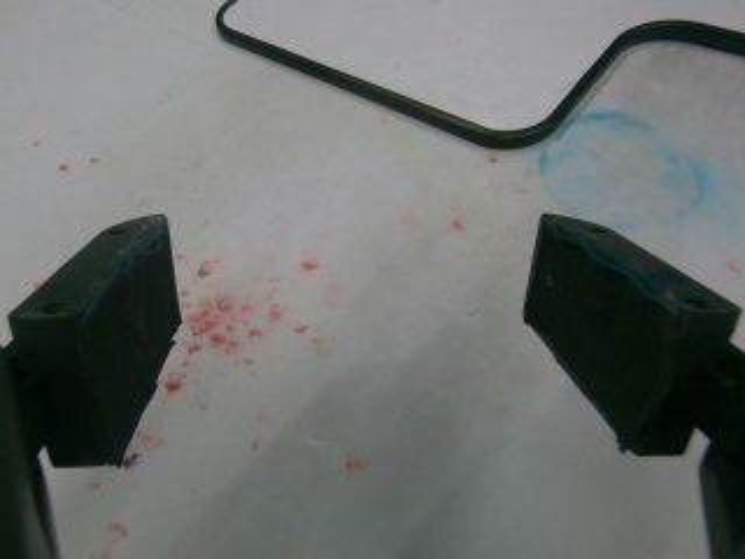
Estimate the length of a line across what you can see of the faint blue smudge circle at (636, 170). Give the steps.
Real size ~ 4.5 cm
Endpoints: (541, 170), (701, 170)
Size in pixels = 701 - 541 = 160 px
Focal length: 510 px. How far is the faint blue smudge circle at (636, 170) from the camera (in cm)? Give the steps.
Distance = focal length * real size / size in pixels = 510 * 4.5 / 160 = 14.3 cm
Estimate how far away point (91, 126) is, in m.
0.203
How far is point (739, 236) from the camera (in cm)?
13.5
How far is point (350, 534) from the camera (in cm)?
11.1
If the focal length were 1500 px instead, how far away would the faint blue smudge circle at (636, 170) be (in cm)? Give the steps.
Distance = focal length * real size / size in pixels = 1500 * 4.5 / 160 = 42.2 cm
